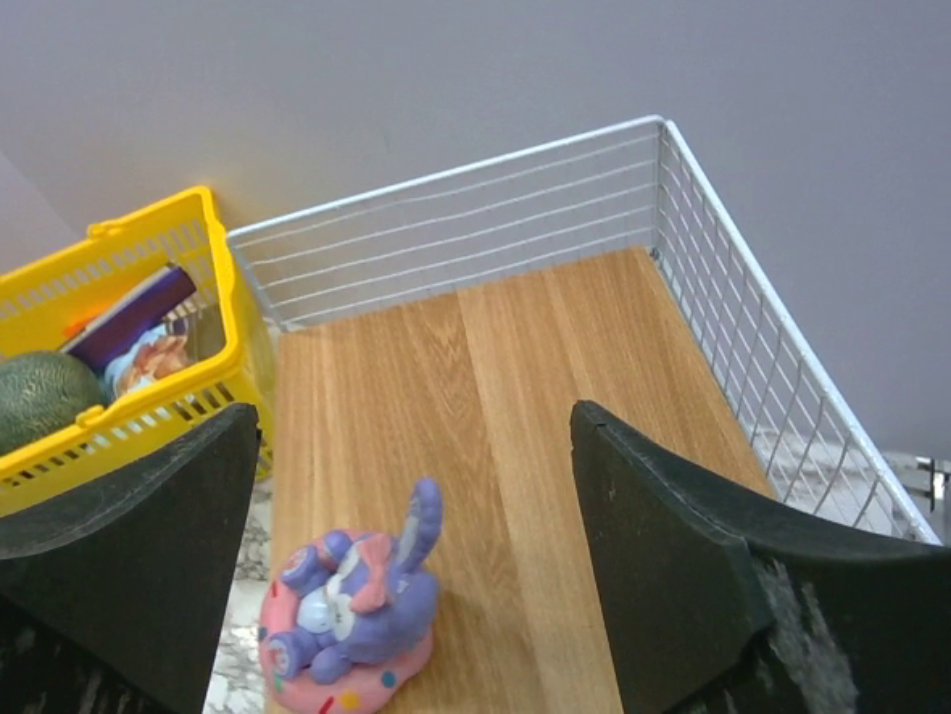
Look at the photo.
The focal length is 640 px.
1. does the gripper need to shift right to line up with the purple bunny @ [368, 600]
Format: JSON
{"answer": false}
